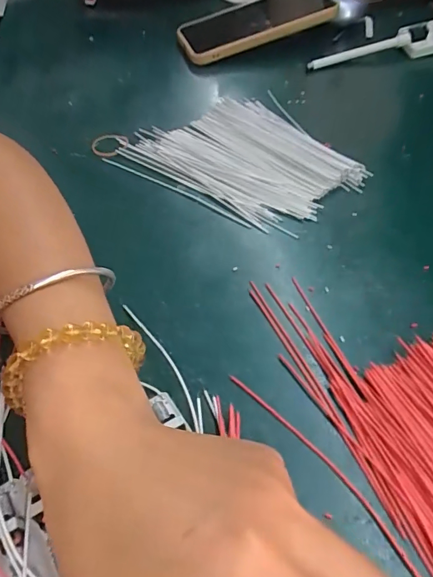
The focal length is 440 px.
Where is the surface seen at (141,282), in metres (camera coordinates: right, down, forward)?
(-0.048, -0.004, 0.276)

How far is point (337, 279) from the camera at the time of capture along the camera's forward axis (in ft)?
0.858

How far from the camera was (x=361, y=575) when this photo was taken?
0.125m

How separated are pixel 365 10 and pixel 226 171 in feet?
0.819

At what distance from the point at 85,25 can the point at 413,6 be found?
1.800 ft

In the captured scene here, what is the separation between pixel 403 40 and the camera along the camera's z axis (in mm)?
396

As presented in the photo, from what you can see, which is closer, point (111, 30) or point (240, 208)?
point (240, 208)

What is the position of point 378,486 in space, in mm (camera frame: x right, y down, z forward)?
(70, 86, 188)

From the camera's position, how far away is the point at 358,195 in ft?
0.993

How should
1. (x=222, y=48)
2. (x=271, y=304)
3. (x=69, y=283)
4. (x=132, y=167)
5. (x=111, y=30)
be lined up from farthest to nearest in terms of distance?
1. (x=111, y=30)
2. (x=222, y=48)
3. (x=132, y=167)
4. (x=271, y=304)
5. (x=69, y=283)

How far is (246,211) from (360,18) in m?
0.269

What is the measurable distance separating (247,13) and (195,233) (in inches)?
11.21

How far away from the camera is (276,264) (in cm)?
27.2

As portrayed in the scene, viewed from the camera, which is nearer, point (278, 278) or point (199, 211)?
point (278, 278)

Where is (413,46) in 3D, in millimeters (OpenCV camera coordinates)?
(182, -223, 401)

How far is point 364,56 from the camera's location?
0.411 meters

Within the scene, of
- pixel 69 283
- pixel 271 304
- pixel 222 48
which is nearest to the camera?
pixel 69 283

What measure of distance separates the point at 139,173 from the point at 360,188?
6.61 inches

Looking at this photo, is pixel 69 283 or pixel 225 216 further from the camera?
pixel 225 216

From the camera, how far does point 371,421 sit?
202 mm

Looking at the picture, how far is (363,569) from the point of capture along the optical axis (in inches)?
5.00

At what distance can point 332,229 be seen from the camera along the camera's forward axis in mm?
284

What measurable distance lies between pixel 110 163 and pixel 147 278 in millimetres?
130
